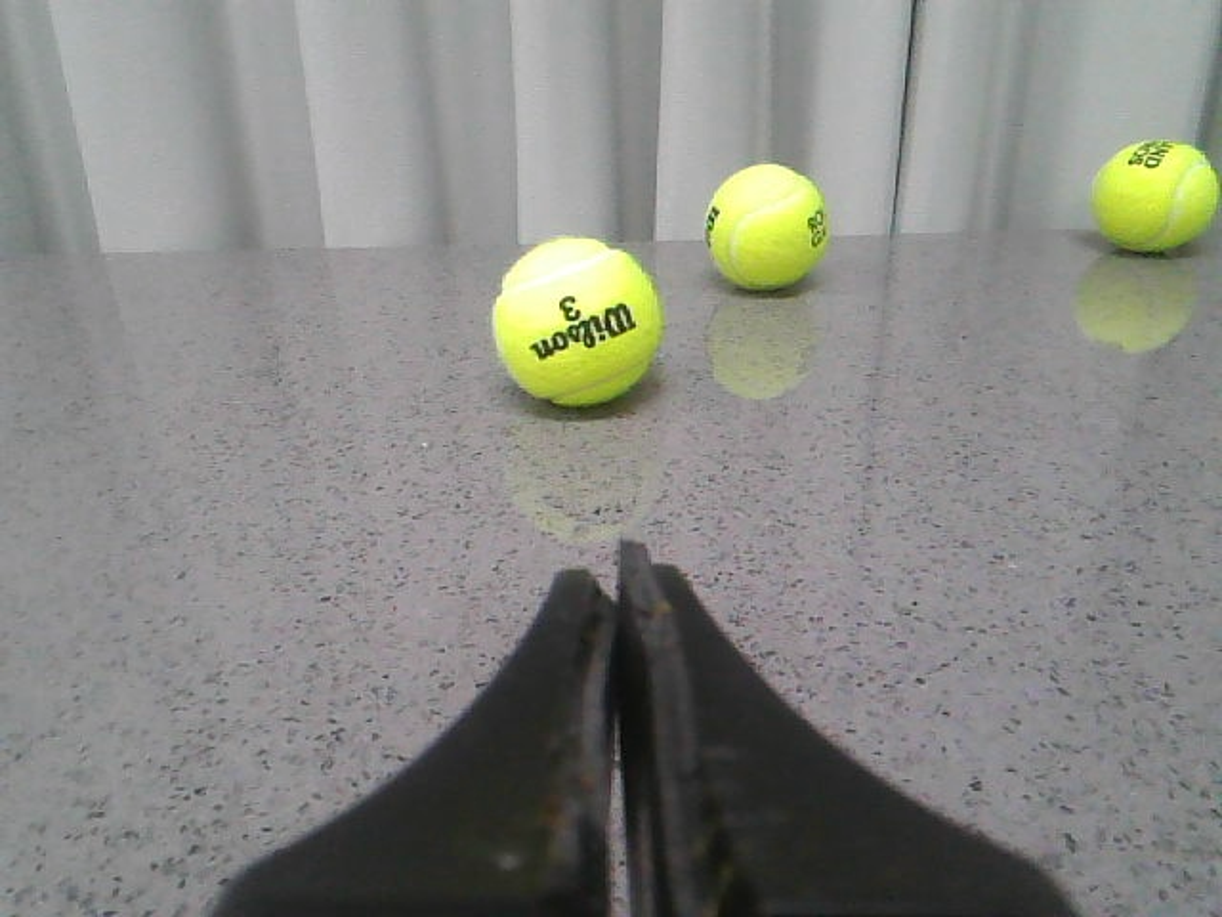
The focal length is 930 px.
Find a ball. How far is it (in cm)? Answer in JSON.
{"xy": [579, 319], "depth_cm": 36.8}
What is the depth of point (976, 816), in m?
0.196
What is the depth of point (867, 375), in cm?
42.0
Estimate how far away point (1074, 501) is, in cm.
31.0
